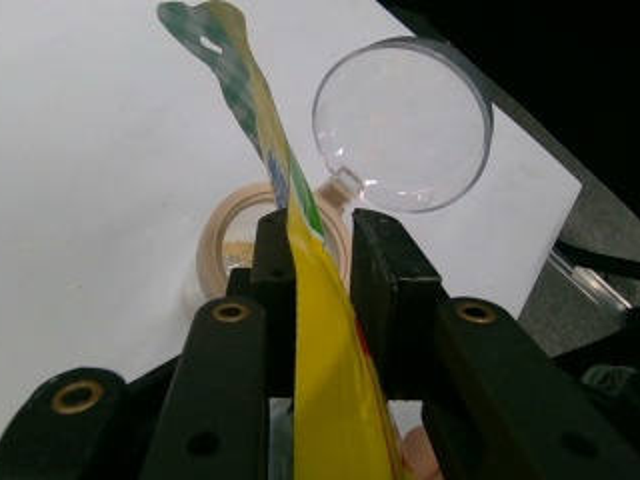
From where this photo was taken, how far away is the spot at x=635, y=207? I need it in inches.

Maybe 49.7 inches.

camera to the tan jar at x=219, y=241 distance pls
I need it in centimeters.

20.3 centimeters, roughly.

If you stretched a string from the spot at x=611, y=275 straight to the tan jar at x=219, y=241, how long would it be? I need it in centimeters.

That's roughly 142.2 centimeters.

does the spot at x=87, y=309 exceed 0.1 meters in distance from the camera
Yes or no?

Yes.

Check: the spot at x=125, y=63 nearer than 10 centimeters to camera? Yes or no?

No.

